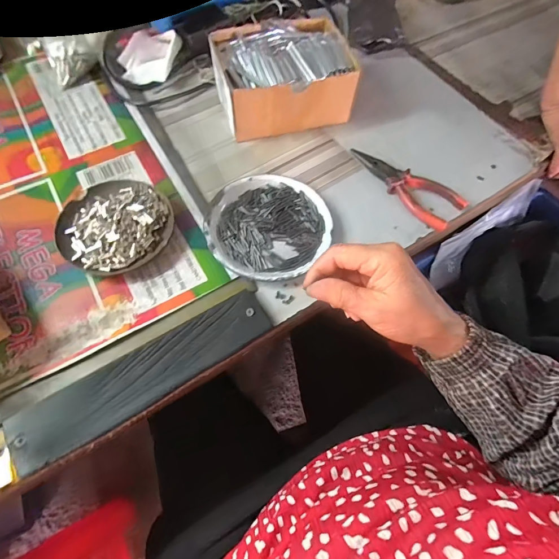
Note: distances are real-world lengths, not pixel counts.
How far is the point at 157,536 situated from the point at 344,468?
25.3 centimetres

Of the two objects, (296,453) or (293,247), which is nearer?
(293,247)

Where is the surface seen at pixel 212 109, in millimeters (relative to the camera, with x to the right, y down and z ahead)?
(-91, -230, 463)

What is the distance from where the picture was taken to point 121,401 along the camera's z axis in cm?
28.6

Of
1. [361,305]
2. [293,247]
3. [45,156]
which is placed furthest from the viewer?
[45,156]

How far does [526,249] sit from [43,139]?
2.162ft

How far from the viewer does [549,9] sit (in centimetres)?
58.9

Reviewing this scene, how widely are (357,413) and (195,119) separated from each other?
0.484m

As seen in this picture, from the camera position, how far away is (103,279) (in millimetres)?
339

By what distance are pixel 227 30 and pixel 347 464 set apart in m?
0.524

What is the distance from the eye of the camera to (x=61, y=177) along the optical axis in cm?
39.5

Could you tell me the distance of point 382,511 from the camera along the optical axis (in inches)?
10.00

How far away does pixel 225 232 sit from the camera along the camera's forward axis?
1.222 feet

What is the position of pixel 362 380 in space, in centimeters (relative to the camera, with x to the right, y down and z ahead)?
(13.0, 15.9, 53.6)

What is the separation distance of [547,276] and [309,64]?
1.421 feet

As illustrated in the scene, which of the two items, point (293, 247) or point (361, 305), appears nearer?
point (361, 305)

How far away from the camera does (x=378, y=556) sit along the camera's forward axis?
0.224 meters

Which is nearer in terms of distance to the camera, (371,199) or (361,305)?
(361,305)

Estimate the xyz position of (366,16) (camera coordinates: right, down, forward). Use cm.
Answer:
(13.2, -40.0, 51.9)

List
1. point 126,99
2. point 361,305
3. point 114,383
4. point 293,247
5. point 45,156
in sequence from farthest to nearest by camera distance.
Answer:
point 126,99
point 45,156
point 293,247
point 114,383
point 361,305

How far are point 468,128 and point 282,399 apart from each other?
0.750 m

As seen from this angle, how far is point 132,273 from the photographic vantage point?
1.138 ft

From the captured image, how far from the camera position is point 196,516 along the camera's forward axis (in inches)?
17.38
